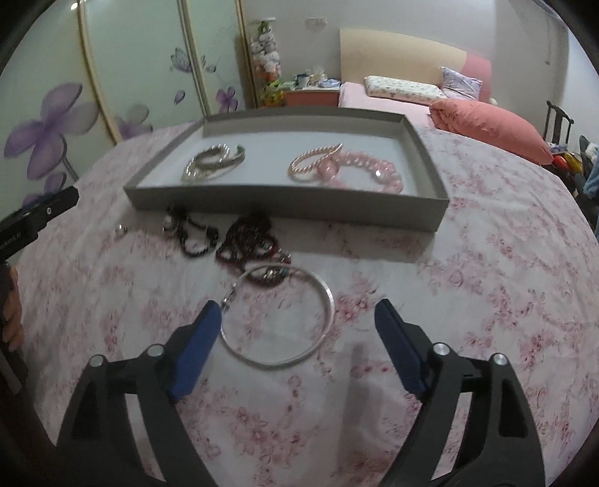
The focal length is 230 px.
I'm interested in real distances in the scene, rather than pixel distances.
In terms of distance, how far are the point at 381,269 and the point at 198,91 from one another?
166.8 cm

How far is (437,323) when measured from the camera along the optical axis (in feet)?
0.40

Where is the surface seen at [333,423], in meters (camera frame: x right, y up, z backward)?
(0.018, -0.093, -0.092)

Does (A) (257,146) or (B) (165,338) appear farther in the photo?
(A) (257,146)

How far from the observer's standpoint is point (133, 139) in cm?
46.2

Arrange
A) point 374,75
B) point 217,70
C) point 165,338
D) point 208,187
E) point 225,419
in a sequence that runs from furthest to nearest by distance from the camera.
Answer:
1. point 374,75
2. point 217,70
3. point 208,187
4. point 165,338
5. point 225,419

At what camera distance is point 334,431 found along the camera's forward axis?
0.09 metres

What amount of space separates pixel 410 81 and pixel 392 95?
0.42 metres

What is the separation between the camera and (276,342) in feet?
0.41

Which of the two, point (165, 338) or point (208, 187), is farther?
point (208, 187)

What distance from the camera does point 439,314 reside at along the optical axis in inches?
4.88

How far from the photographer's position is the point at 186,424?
91 millimetres

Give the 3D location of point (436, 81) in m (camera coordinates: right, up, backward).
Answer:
(1.221, 1.440, -1.376)

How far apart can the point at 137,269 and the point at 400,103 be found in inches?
67.69

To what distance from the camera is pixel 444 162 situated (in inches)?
9.43

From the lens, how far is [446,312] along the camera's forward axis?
0.12m

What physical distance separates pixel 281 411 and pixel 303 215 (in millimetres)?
140

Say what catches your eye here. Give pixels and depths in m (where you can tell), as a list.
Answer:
- grey tray (288, 204): 0.176 m
- silver bangle (277, 314)
